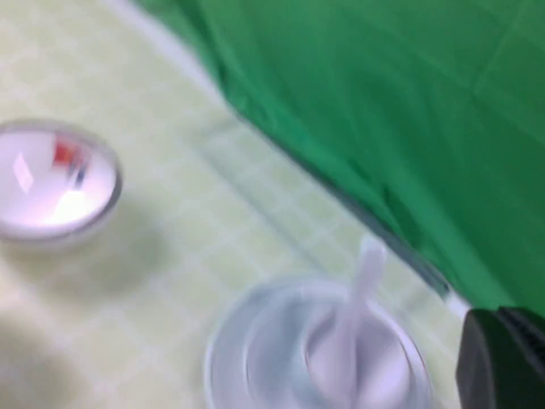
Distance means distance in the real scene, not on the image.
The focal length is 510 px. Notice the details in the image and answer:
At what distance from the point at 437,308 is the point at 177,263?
0.718ft

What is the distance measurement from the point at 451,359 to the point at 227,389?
0.18 metres

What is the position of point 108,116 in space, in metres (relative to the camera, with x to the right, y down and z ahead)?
(-0.142, -0.076, 0.458)

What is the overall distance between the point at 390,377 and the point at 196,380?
14.3 cm

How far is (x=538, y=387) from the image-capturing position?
0.08m

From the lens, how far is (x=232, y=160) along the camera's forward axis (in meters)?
0.46

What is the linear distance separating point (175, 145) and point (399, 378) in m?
0.27

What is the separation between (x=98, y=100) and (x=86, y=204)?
0.11 m

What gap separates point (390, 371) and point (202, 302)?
0.15m

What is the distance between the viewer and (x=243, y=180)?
1.487ft

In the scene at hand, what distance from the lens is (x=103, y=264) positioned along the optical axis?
38.0cm

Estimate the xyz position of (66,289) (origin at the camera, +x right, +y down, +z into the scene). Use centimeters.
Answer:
(-14.2, 5.9, 36.5)

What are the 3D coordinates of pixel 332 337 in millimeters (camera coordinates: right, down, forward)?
(46, 103, 395)

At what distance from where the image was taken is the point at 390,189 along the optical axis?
18.73 inches

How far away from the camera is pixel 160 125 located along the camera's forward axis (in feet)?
1.53

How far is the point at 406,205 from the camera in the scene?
0.47m

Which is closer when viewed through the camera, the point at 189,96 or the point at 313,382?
the point at 313,382

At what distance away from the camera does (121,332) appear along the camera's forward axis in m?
0.36

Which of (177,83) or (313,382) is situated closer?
(313,382)

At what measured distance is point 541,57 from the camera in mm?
338
